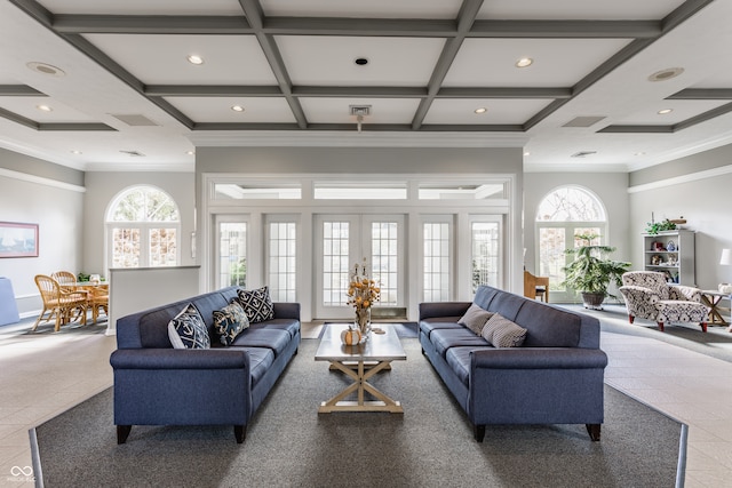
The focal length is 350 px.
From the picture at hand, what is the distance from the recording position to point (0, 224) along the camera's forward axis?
6121mm

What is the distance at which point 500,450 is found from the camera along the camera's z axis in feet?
7.55

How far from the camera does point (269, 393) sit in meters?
3.18

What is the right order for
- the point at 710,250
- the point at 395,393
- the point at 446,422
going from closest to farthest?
the point at 446,422 < the point at 395,393 < the point at 710,250

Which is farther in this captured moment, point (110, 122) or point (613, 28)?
point (110, 122)

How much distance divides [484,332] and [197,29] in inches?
146

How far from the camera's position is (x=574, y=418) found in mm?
2410

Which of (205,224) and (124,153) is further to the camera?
(124,153)

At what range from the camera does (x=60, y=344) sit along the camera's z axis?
4.83 meters

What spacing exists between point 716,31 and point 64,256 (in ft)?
34.2

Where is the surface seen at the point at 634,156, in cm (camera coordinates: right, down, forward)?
(545, -179, 716)

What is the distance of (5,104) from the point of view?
15.7ft

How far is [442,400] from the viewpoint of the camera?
3021 millimetres

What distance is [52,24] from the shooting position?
289cm

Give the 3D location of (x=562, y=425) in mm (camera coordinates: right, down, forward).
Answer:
(1474, 1366, 2650)

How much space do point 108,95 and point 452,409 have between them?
510cm

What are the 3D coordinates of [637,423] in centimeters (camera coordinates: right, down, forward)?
(205, 135, 266)

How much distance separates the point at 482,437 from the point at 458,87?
374cm

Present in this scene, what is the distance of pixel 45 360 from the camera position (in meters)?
4.16

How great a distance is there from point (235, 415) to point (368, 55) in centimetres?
337

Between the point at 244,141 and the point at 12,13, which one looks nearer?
the point at 12,13

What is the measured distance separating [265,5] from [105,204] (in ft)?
23.4

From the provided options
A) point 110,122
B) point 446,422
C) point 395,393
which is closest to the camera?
point 446,422
